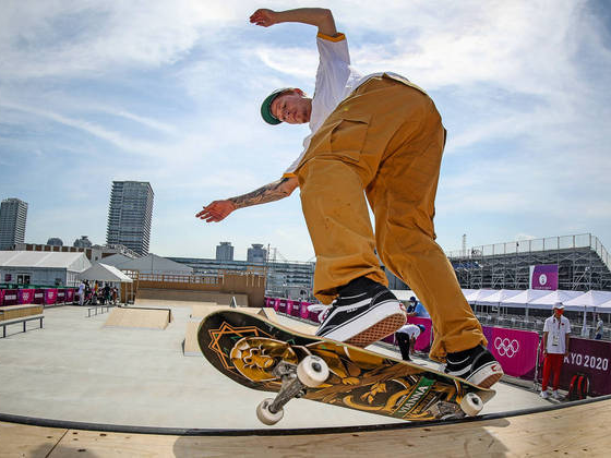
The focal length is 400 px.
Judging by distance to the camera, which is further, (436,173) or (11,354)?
(11,354)

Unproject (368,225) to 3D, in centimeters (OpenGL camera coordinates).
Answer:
(21, 1, -138)

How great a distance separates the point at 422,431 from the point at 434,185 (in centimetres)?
106

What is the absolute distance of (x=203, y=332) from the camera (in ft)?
4.07

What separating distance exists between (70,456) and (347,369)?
2.40ft

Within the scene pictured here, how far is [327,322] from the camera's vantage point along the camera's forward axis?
133 centimetres

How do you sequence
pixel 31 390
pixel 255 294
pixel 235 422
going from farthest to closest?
1. pixel 255 294
2. pixel 31 390
3. pixel 235 422

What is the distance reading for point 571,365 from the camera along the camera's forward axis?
7.32m

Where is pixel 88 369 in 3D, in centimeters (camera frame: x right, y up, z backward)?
(-364, -235, -662)

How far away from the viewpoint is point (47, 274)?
126 ft

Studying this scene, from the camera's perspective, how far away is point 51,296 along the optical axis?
22.7 meters

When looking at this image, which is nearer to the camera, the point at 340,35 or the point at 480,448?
the point at 480,448

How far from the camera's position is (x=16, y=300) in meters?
17.8

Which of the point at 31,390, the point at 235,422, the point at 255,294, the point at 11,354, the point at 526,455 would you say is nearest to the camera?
the point at 526,455

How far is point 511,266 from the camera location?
153ft

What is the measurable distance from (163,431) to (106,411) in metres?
4.14

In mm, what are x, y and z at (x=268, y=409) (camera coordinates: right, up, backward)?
(-113, -555, -1232)

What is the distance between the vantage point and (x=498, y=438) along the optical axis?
3.80 feet

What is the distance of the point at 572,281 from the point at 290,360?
1820 inches

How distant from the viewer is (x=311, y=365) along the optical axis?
106 centimetres

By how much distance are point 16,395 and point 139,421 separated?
2102mm

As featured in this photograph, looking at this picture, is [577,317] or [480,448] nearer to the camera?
[480,448]

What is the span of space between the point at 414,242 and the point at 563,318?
671 centimetres
